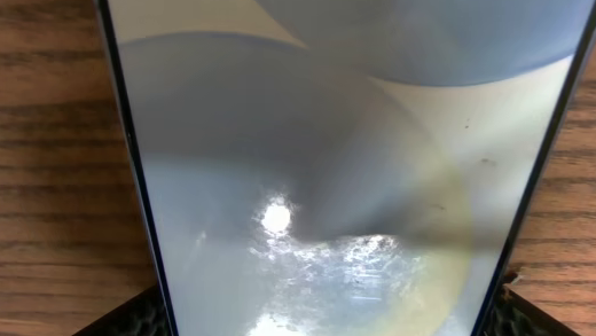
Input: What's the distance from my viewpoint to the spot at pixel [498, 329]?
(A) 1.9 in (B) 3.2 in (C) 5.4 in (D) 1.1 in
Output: B
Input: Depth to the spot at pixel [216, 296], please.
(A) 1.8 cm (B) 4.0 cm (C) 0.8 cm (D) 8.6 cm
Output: D
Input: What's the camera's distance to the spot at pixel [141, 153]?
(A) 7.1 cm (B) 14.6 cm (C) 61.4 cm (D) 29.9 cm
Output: A
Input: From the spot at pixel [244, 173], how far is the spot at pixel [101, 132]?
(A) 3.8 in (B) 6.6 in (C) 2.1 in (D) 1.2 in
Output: D
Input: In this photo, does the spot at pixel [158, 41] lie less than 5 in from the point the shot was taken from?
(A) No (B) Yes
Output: B
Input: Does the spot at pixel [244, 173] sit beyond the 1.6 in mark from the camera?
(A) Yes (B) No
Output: A
